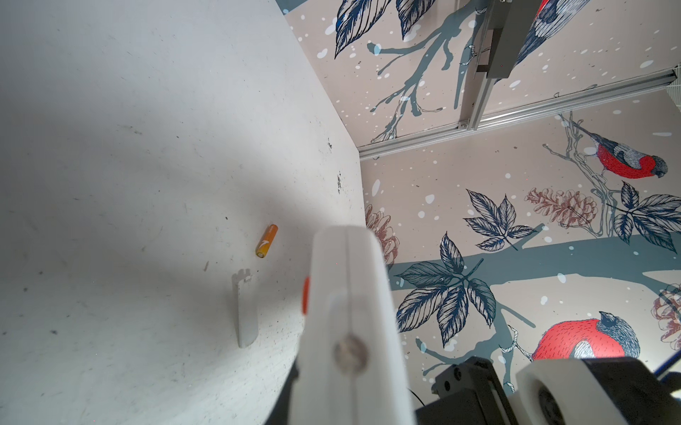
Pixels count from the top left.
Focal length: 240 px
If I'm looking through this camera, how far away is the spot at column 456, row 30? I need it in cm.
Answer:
54.7 cm
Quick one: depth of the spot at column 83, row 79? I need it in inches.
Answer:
5.5 in
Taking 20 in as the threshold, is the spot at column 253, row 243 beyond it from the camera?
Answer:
nope
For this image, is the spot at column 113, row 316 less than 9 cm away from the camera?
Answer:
nope
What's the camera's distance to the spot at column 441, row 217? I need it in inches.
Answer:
32.7 in
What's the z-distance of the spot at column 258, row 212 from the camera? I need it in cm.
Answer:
28.0 cm
